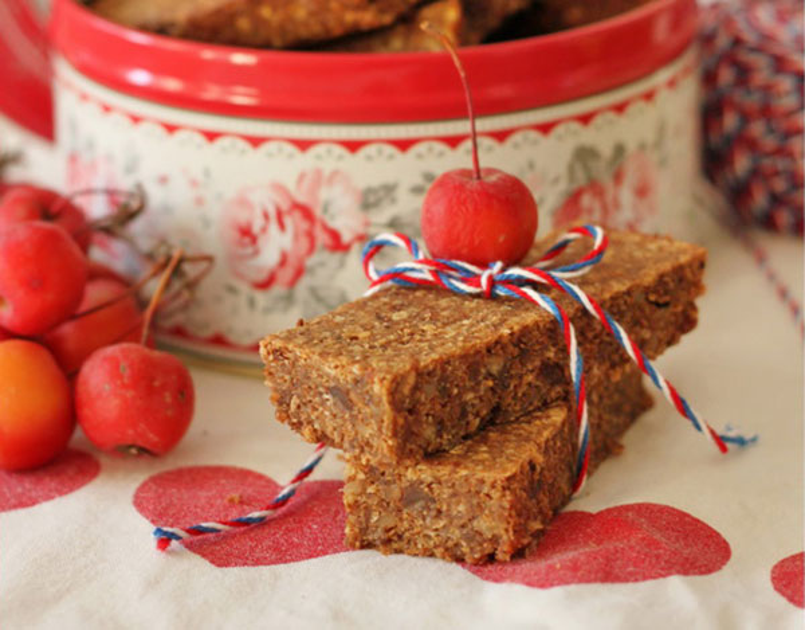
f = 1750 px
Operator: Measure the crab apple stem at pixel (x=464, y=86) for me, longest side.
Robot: 33 mm
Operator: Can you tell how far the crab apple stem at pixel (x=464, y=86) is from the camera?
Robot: 373 mm
